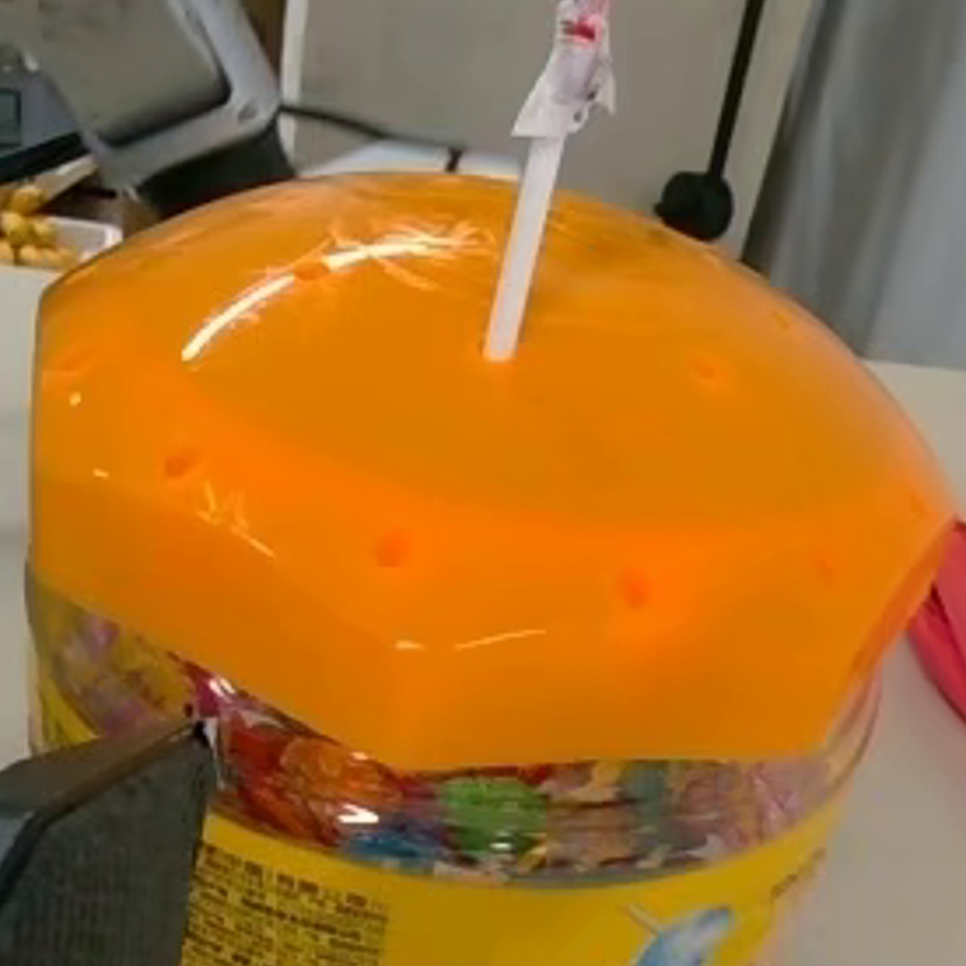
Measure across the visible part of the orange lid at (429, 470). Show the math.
Actual size ≈ 12.9 cm
Opposite edges: (36, 470), (936, 470)
Size in pixels = 936 − 36 = 900 px
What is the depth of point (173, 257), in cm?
18.5
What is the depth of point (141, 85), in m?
0.345
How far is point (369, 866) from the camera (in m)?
0.173
